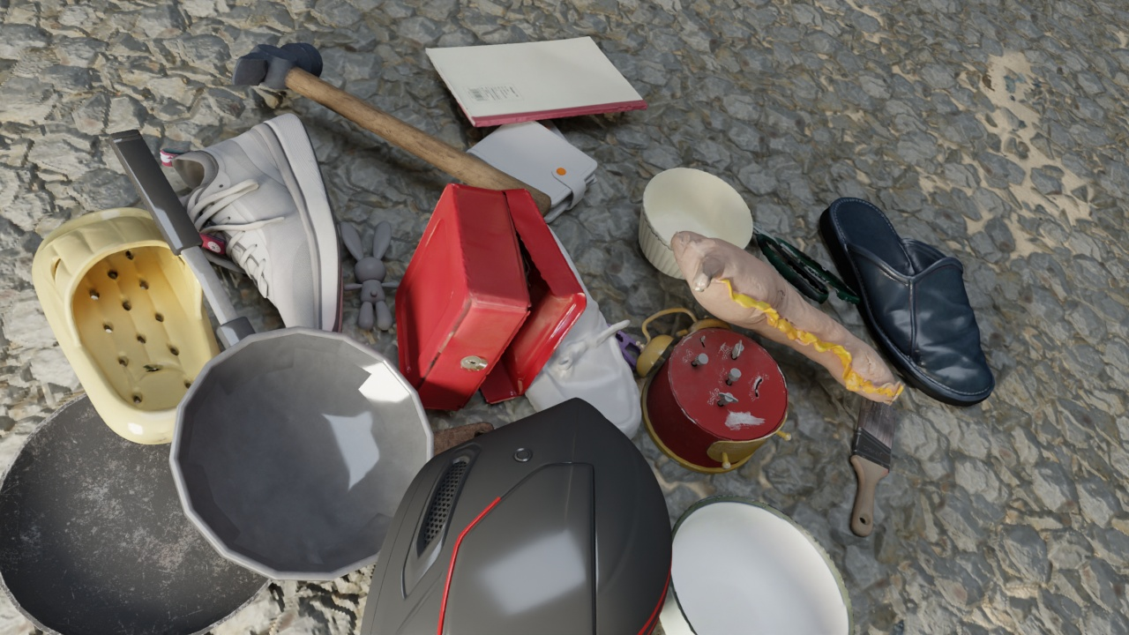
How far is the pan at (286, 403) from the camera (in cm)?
57.3
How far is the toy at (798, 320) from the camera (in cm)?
72.0
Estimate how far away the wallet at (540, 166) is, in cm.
84.6
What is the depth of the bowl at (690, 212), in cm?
82.3
